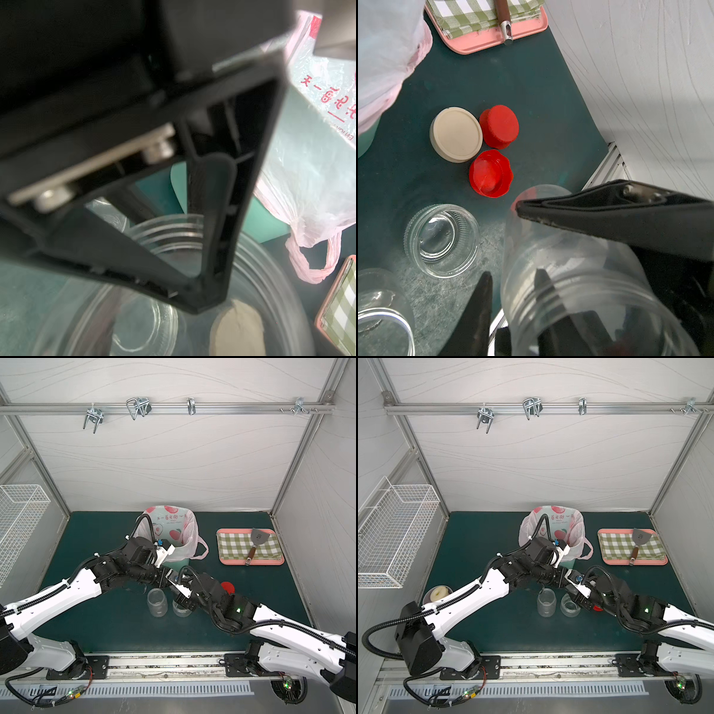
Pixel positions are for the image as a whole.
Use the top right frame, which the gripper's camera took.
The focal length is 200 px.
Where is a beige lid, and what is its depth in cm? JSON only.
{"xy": [456, 135], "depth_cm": 30.3}
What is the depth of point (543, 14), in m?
0.490
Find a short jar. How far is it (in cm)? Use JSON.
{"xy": [443, 240], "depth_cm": 28.5}
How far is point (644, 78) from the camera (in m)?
0.491
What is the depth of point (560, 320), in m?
0.065
